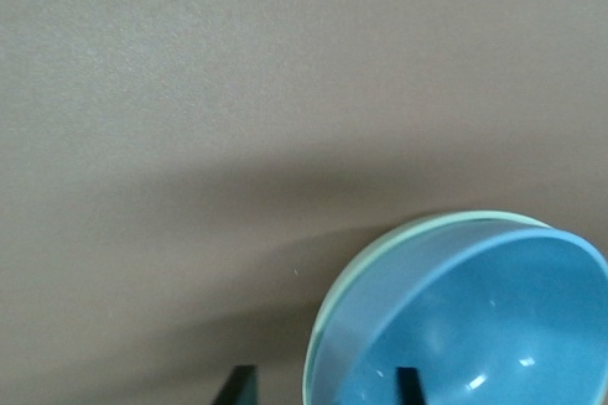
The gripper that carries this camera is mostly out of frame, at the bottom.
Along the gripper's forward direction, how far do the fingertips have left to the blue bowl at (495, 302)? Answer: about 7.0 cm
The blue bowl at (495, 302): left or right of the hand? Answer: right
